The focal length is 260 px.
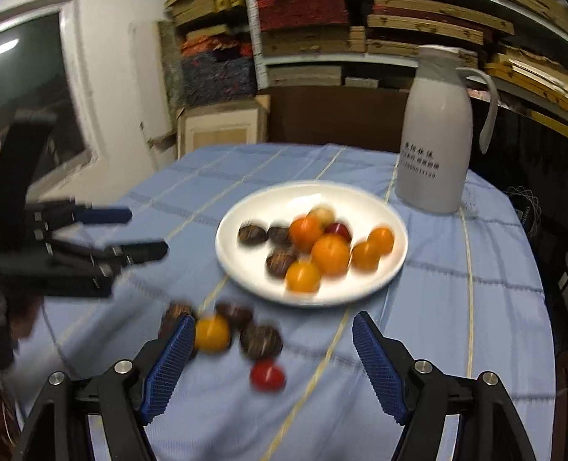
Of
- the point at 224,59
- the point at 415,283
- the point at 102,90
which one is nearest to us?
the point at 415,283

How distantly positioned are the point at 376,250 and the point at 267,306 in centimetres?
14.2

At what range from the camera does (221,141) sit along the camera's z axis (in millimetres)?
1387

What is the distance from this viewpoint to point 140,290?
0.31 metres

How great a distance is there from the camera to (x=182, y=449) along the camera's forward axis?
0.14 metres

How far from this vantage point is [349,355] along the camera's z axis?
21.8cm

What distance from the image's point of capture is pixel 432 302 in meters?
0.26

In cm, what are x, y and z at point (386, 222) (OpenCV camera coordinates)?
(15.1, -1.3, 35.5)

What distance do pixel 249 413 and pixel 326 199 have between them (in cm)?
34.2

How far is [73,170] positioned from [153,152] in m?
0.54

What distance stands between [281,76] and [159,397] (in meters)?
1.42

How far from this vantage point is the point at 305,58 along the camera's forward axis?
3.458 feet

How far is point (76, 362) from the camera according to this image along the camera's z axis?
0.675ft

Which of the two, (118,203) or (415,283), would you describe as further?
(118,203)

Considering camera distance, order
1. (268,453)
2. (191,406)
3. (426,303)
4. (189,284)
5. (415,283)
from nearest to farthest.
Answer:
(268,453), (191,406), (426,303), (415,283), (189,284)

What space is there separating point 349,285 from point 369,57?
1.13 meters

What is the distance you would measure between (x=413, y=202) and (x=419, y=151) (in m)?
0.10

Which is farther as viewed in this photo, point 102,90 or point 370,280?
point 102,90

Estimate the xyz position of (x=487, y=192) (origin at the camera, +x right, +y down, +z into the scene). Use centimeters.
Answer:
(46.1, -9.5, 43.9)

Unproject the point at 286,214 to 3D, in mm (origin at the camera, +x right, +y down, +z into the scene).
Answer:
(5, -25, 415)

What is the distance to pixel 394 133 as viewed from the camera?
1060 millimetres

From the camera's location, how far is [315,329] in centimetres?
24.9

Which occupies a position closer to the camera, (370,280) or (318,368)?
(318,368)
